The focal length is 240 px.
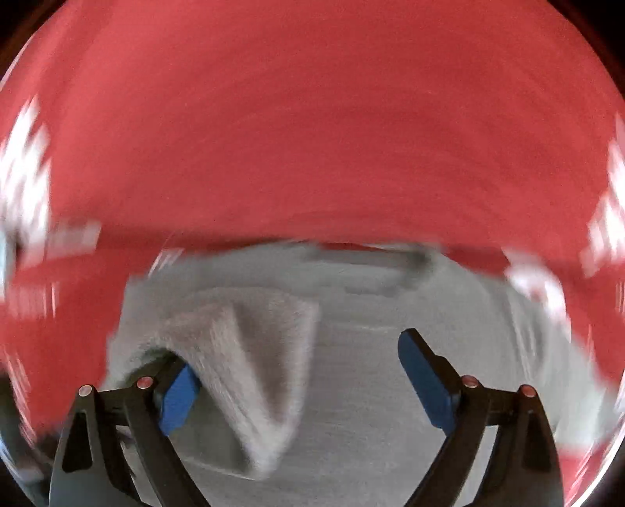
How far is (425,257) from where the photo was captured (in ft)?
0.670

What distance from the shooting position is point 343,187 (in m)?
0.165

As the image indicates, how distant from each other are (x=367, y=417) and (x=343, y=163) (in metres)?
0.172

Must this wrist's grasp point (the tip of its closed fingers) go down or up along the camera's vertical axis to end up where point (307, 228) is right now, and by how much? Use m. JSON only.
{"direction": "up", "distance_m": 0.068}

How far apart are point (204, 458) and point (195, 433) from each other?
0.069 feet

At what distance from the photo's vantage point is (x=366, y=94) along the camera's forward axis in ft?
0.363

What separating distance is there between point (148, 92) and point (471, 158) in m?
0.228

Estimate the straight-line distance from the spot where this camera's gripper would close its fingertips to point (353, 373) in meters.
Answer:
0.057

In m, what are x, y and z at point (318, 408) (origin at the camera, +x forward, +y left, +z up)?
(0.143, -0.008, -0.097)

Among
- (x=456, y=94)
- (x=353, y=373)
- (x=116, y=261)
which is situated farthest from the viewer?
(x=116, y=261)

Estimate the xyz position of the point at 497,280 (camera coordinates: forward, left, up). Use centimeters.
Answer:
(18.3, -18.8, -1.5)

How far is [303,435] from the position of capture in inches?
5.23

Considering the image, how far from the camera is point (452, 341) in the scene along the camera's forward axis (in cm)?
15.9

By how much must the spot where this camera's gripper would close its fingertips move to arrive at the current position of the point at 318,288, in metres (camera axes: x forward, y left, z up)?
(0.068, -0.008, 0.017)

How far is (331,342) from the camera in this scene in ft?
0.557

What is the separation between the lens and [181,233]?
0.219 meters

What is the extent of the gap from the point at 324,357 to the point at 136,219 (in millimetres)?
220

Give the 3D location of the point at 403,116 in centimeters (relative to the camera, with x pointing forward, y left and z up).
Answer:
(11.7, -5.8, 9.0)

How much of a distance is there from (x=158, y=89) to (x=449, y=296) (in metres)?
0.272

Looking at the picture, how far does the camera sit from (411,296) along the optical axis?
7.28 inches

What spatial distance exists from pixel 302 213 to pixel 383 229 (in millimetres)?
73

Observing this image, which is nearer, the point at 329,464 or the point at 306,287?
the point at 329,464

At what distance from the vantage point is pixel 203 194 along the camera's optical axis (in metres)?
0.173

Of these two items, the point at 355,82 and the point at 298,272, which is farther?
the point at 298,272

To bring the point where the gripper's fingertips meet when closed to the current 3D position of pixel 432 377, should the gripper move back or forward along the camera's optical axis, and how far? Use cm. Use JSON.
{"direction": "back", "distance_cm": 5.6}

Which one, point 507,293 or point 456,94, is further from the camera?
point 507,293

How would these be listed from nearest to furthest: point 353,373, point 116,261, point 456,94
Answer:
point 456,94 → point 353,373 → point 116,261
